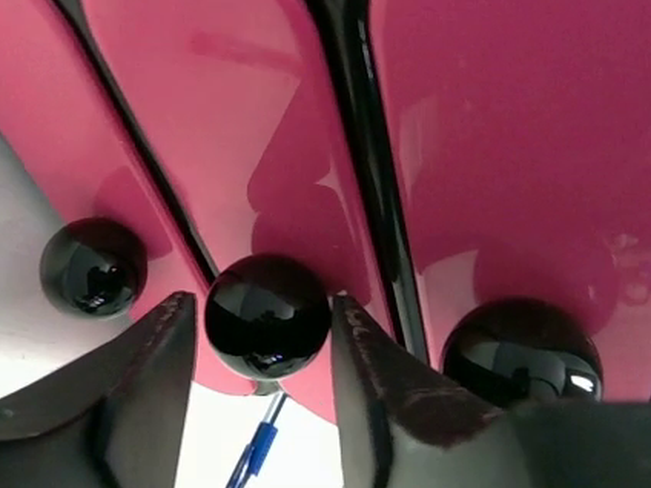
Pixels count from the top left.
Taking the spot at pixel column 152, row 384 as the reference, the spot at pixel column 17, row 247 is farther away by 0.086 m.
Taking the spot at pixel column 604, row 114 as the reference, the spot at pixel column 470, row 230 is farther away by 0.027 m.
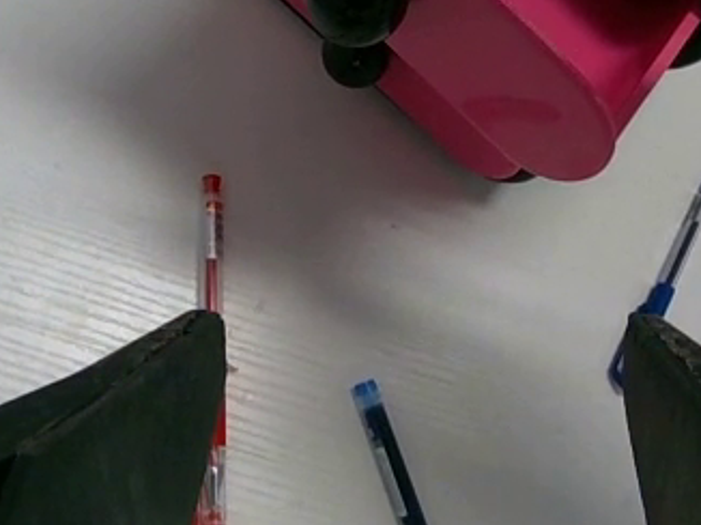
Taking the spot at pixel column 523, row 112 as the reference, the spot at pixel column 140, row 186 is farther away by 0.107 m.
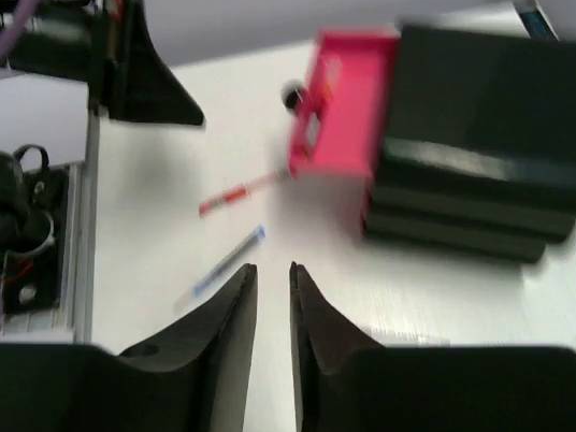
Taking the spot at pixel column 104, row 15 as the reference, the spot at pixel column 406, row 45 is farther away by 0.093 m.
